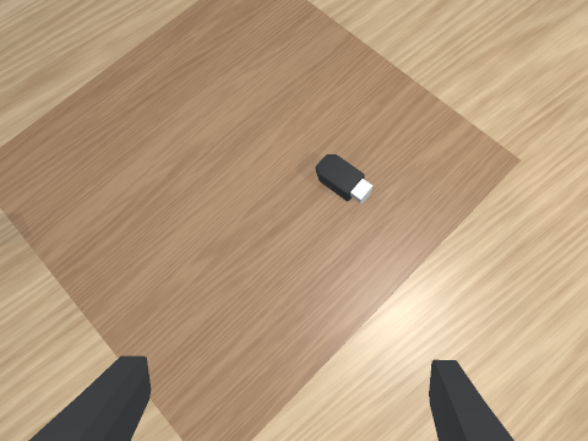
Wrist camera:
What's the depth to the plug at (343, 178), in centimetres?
Maybe 32.6 cm.
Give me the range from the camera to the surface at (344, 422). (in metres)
The surface at (344, 422) sits about 0.285 m away.
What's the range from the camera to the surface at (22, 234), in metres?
I'd say 0.355 m.
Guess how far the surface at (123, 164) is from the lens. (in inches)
It's 14.5 in away.
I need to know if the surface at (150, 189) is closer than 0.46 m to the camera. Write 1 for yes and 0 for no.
1
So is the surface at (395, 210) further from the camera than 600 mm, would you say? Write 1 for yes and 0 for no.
0
